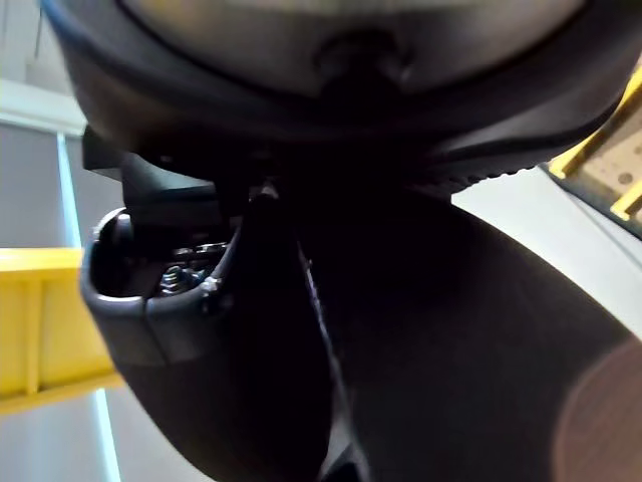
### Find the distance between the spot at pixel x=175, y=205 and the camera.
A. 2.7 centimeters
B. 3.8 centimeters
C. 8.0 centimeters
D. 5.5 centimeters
C. 8.0 centimeters

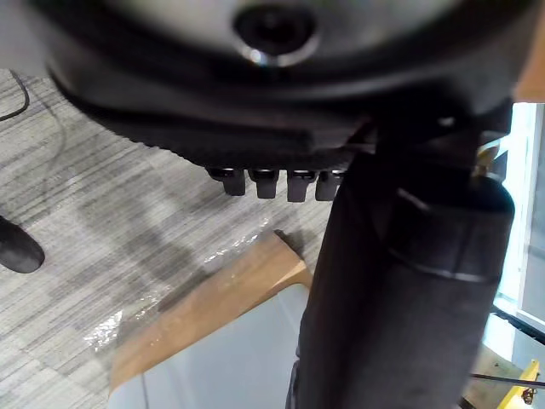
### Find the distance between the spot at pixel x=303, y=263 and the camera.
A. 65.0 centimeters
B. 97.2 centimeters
A. 65.0 centimeters

